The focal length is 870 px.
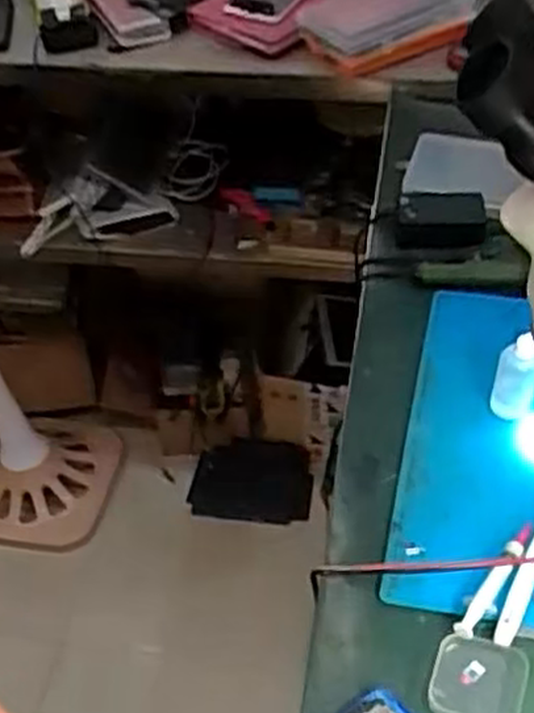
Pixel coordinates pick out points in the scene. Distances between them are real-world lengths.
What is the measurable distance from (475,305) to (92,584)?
40.01 inches

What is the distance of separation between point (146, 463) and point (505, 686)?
3.895 ft

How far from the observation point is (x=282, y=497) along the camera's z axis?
1.608m

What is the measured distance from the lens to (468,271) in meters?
0.864

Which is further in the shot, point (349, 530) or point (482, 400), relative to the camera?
point (482, 400)

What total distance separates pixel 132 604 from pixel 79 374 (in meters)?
0.461

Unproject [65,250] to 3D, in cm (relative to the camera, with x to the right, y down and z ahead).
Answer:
(-28.6, -13.9, 131.2)

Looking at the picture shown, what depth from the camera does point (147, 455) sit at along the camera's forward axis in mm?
1695

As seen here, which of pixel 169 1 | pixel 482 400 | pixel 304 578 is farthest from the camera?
pixel 304 578

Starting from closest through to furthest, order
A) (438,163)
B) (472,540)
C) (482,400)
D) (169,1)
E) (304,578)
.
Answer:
(472,540)
(482,400)
(438,163)
(169,1)
(304,578)

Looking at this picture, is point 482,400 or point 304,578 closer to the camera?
point 482,400

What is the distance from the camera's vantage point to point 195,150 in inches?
54.42

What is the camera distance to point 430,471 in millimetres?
701

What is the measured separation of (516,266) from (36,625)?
3.702ft

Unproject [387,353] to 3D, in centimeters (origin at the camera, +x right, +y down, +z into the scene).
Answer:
(10.8, 0.1, 80.0)

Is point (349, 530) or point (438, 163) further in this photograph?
point (438, 163)

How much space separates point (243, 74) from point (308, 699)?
2.459 feet

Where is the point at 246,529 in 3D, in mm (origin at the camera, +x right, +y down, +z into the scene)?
(-37, 319, 1573)

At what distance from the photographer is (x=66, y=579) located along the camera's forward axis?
1.575 m

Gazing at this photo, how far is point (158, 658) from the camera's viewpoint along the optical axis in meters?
1.580

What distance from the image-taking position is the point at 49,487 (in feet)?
5.227

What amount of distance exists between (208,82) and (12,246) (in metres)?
0.400

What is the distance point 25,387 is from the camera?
5.845 feet
